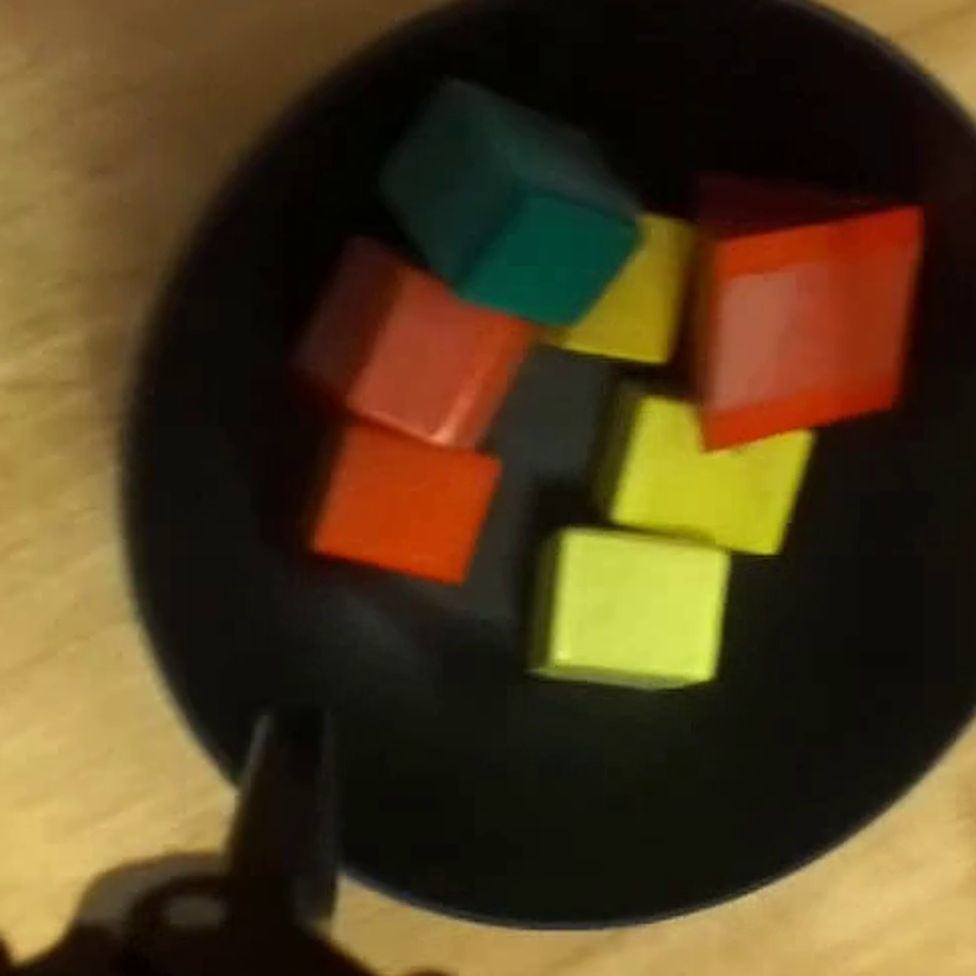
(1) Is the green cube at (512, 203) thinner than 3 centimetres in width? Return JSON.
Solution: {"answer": false}
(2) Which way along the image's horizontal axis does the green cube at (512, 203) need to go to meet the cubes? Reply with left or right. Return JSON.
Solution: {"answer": "right"}
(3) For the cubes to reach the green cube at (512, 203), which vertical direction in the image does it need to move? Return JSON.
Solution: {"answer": "up"}
